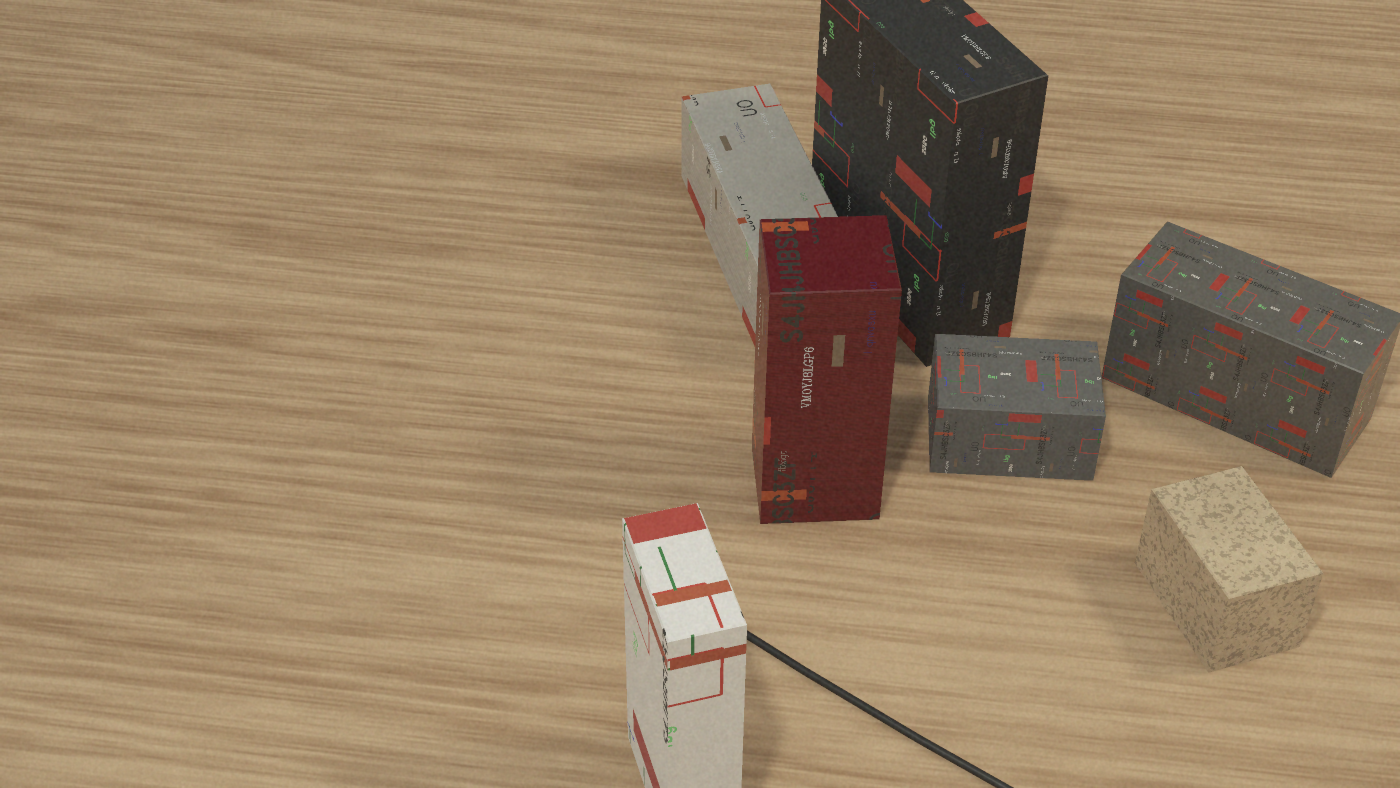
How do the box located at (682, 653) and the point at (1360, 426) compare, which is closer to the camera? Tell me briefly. The box located at (682, 653) is in front.
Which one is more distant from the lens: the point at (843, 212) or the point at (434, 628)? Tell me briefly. That would be the point at (843, 212).
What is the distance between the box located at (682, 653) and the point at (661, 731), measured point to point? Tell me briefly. approx 2.8 inches
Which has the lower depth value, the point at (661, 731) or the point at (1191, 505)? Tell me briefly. The nearer one is the point at (661, 731).
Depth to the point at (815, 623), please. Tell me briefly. Estimated at 46.1 inches.
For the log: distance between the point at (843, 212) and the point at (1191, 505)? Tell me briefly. Straight line: 13.3 inches.
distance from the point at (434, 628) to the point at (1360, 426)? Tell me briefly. 23.0 inches or so.
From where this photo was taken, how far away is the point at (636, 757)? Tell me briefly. About 43.1 inches.
